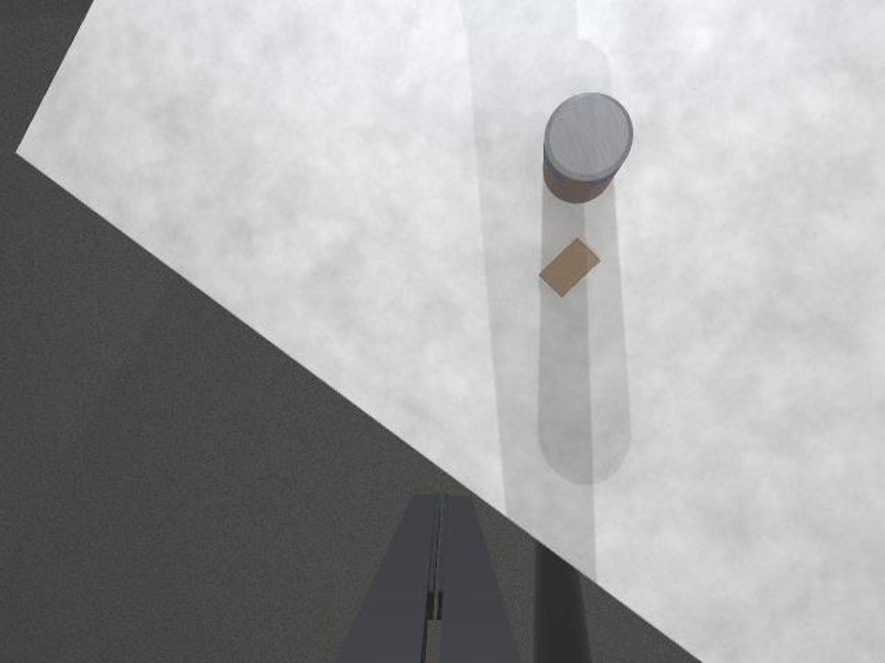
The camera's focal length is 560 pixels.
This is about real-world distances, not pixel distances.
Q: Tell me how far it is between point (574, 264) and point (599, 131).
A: 14.7 centimeters.
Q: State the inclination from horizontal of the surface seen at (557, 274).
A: 0°.
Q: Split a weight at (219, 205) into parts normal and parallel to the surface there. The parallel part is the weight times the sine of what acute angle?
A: 0°.
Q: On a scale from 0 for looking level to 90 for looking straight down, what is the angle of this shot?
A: 79°.
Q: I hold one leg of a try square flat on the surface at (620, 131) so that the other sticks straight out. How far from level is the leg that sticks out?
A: 90°.
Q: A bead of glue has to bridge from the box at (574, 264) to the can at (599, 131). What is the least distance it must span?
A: 3.2 centimeters.
